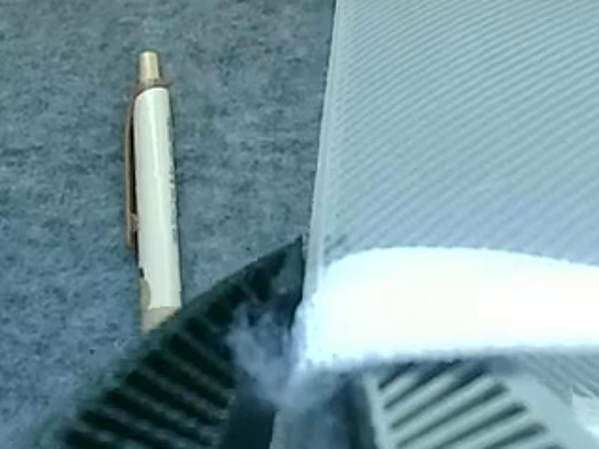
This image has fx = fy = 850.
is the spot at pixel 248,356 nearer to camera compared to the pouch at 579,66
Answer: Yes
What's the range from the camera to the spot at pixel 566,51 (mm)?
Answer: 231
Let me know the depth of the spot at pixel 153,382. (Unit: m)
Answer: 0.101
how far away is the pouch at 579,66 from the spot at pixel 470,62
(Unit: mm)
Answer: 30
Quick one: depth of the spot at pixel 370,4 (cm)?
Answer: 24.4
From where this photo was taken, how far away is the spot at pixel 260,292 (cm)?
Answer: 11.9
